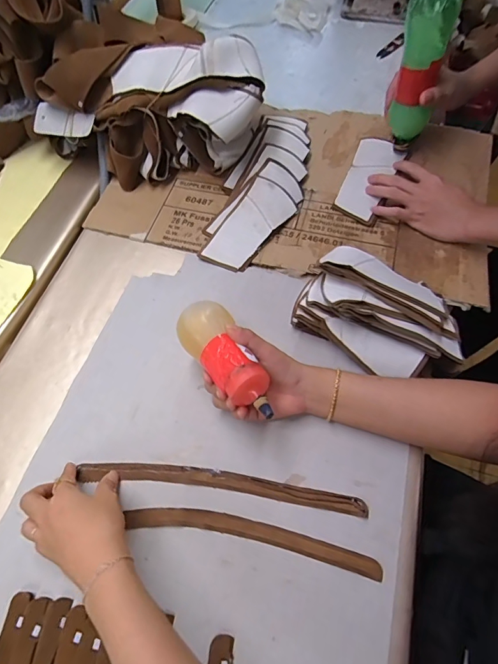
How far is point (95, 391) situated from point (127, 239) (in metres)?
0.246

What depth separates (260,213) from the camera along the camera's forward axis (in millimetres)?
604

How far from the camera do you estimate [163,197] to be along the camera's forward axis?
65.1 cm

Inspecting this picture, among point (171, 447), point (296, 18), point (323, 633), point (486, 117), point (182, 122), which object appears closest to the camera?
point (323, 633)

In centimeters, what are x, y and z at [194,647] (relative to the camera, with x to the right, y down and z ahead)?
(-5.1, 28.5, 37.7)

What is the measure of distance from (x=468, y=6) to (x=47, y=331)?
163.8cm

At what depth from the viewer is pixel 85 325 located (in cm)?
54.5

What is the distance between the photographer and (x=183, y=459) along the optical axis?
0.459 meters

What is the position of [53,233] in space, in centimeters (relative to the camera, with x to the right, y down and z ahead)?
(-30.7, -15.4, 62.1)

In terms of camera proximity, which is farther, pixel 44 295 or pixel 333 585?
pixel 44 295

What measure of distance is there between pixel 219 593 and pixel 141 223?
0.500 meters

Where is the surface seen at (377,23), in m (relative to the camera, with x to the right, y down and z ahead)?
(0.267, -0.650, 0.855)

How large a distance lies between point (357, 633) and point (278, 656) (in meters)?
0.075

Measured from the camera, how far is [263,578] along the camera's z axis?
16.04 inches

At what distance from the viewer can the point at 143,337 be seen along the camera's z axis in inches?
21.10

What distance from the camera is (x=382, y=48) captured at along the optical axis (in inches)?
31.95

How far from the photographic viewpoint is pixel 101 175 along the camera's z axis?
66.7cm

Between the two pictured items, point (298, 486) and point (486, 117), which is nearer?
point (298, 486)

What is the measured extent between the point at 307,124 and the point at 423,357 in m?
0.439

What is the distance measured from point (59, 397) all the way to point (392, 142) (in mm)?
627

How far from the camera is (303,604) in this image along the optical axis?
39.9 centimetres

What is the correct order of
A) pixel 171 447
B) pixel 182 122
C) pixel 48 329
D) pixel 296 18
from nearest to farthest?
pixel 171 447, pixel 48 329, pixel 182 122, pixel 296 18
